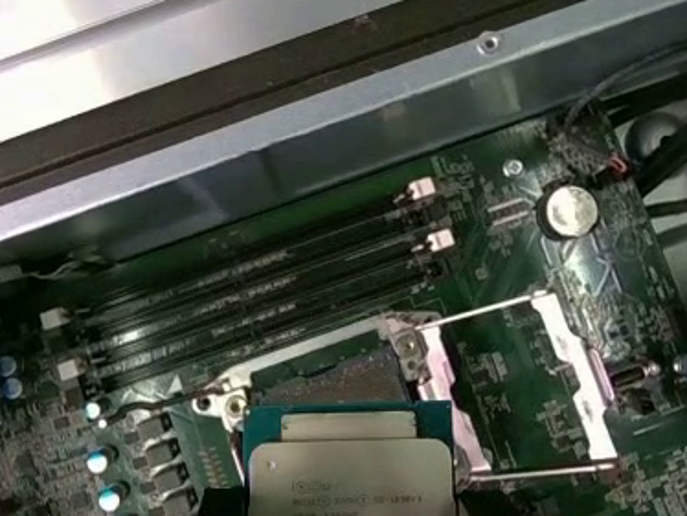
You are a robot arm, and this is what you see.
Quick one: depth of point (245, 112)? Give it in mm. 142 mm
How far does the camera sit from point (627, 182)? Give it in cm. 29 cm
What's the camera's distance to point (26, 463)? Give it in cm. 28 cm
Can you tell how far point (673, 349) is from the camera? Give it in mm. 290 mm
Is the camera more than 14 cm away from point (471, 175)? yes
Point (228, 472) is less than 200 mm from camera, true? no
